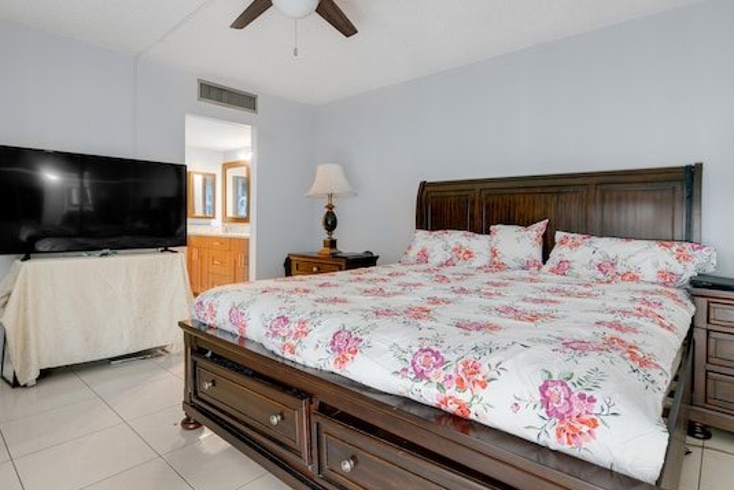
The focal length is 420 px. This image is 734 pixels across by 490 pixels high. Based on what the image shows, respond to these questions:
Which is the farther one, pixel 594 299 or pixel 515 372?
pixel 594 299

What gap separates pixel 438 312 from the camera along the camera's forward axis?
63.9 inches

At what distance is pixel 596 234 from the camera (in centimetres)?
295

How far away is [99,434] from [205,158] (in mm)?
5136

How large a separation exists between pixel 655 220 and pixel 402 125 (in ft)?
7.54

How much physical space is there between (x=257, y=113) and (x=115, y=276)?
219cm

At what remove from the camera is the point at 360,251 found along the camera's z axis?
4511mm

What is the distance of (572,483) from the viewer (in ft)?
2.98

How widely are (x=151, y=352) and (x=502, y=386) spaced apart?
3.28 metres

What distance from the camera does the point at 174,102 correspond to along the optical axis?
373 centimetres

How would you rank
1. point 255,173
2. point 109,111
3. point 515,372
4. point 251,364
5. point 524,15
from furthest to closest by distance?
point 255,173 > point 109,111 > point 524,15 > point 251,364 > point 515,372

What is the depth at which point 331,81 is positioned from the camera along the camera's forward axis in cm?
412

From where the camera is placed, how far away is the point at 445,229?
12.1 feet

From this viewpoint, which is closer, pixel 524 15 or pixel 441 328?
pixel 441 328

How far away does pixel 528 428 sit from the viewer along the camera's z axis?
1.01 metres

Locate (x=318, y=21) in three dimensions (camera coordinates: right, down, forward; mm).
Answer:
(-335, -1550, 2895)

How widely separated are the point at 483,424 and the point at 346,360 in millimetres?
483

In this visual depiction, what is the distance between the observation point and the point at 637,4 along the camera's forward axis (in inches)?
106

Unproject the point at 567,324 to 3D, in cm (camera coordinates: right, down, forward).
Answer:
(68, 27, 142)

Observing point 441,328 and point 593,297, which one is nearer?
point 441,328

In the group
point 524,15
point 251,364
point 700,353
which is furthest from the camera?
point 524,15

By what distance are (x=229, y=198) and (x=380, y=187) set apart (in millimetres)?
3208

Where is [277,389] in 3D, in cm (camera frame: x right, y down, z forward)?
(-35, 56, 161)
